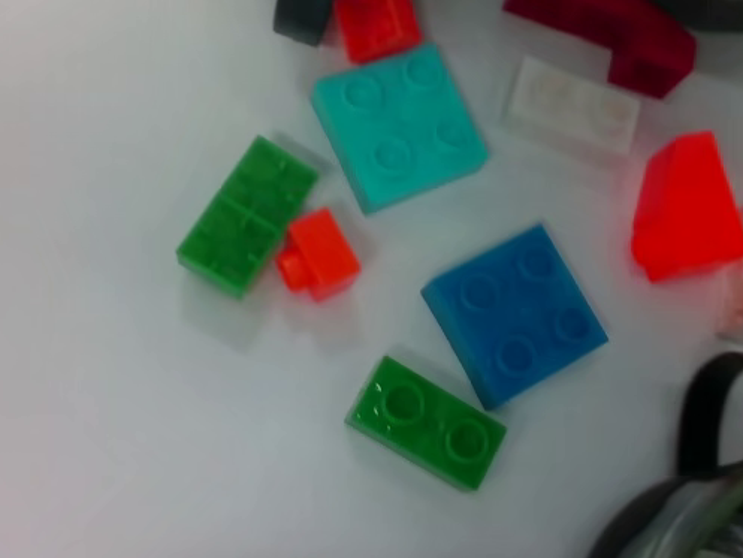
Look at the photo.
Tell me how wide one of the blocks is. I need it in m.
One of the blocks measures 0.033 metres across.
